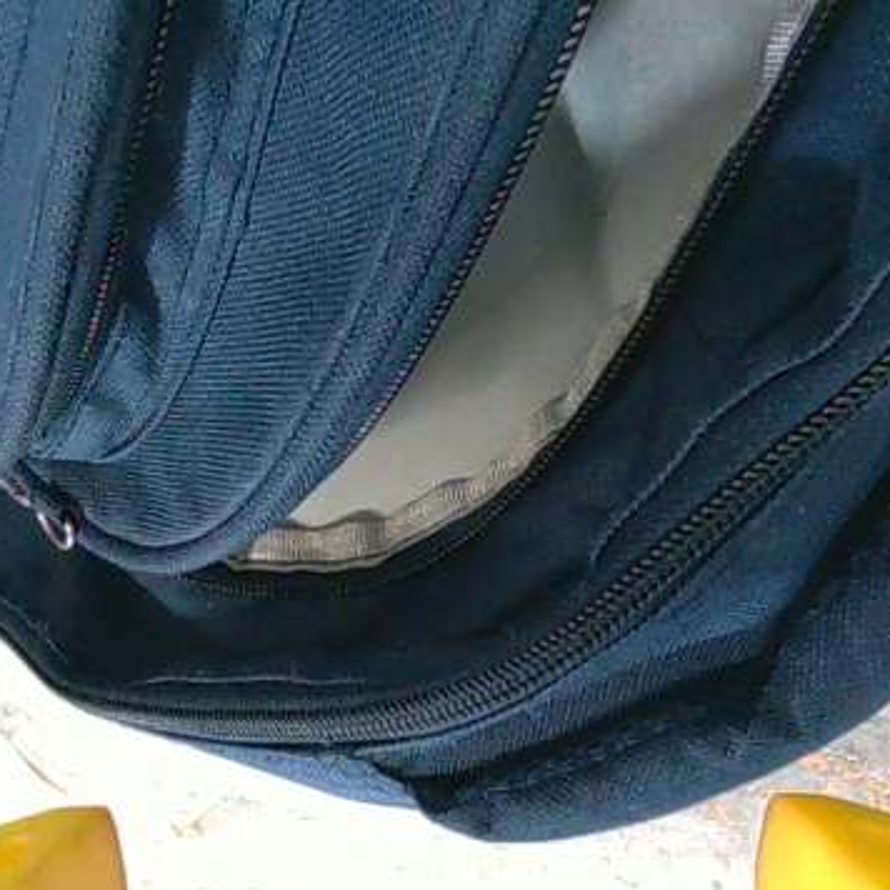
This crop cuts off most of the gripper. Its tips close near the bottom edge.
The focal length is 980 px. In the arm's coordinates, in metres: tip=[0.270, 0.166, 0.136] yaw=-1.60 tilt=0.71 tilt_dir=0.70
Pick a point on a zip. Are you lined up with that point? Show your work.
Zip: at (503, 686)
Spot straight below the gripper: (633, 743)
Gap right in the image ≈ -0.011 m
Gap up in the image ≈ 0.011 m
Image right, in the arm's axes = (cos(yaw), sin(yaw)) = (cos(-1.60), sin(-1.60)) = (-0.029, -1.000)
Image up, in the arm's axes = (-sin(yaw), cos(yaw)) = (1.000, -0.029)
Move = gap right * image right + gap up * image up = -0.011 * (-0.029, -1.000) + 0.011 * (1.000, -0.029) = (0.011, 0.011) m
Target = tip + move = (0.270, 0.166) + (0.011, 0.011) = (0.281, 0.177) m
Length of the move = sqrt(0.011^2 + 0.011^2) = 0.016 m
Lined up (within 0.02 m)? 0.016 < 0.02, so yes
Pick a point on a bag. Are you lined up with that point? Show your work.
Bag: at (481, 348)
Spot straight below the gripper: (633, 743)
Gap right in the image ≈ -0.031 m
Gap up in the image ≈ 0.065 m
Image right, in the arm's axes = (cos(yaw), sin(yaw)) = (cos(-1.60), sin(-1.60)) = (-0.029, -1.000)
Image up, in the arm's axes = (-sin(yaw), cos(yaw)) = (1.000, -0.029)
Move = gap right * image right + gap up * image up = -0.031 * (-0.029, -1.000) + 0.065 * (1.000, -0.029) = (0.066, 0.029) m
Target = tip + move = (0.270, 0.166) + (0.066, 0.029) = (0.336, 0.195) m
Length of the move = sqrt(0.066^2 + 0.029^2) = 0.072 m
Lined up (within 0.02 m)? 0.072 >= 0.02, so no
